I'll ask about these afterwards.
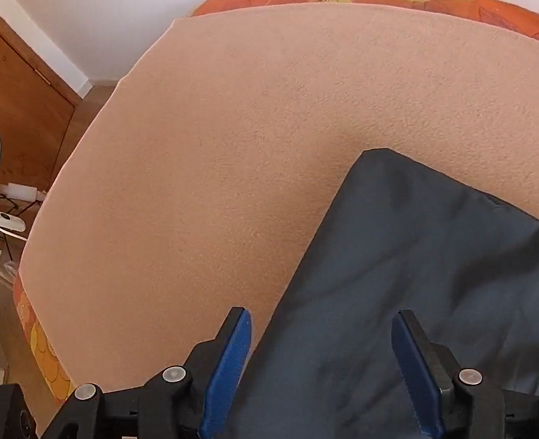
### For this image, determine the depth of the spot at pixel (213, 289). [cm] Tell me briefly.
It's roughly 21.7 cm from the lens.

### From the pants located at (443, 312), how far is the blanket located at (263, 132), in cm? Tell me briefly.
They're about 19.4 cm apart.

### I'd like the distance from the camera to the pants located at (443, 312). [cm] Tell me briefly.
Looks like 14.5 cm.

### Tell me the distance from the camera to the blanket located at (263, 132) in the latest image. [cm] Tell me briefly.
Around 25.8 cm.

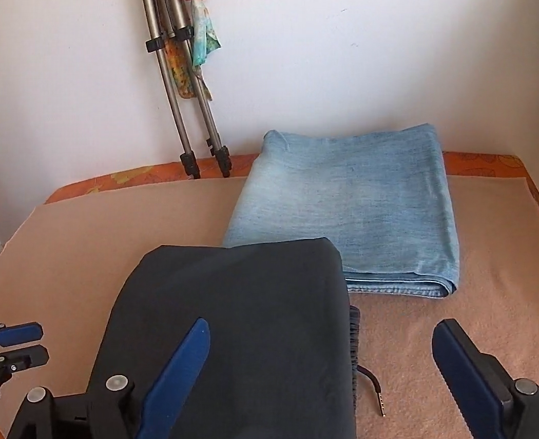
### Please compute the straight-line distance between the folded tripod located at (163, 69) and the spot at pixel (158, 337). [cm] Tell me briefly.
The distance is about 38.5 cm.

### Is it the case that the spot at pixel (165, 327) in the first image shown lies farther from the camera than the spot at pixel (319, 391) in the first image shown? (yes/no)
yes

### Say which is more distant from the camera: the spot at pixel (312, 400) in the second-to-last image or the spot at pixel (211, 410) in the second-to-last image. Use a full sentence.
The spot at pixel (312, 400) in the second-to-last image is deeper.

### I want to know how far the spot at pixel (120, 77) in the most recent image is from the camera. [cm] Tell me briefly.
I'd say 53.4 cm.

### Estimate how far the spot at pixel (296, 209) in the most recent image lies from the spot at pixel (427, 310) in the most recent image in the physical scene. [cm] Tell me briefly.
About 17.9 cm.

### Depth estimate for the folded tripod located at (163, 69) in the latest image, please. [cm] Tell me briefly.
I'd estimate 43.4 cm.

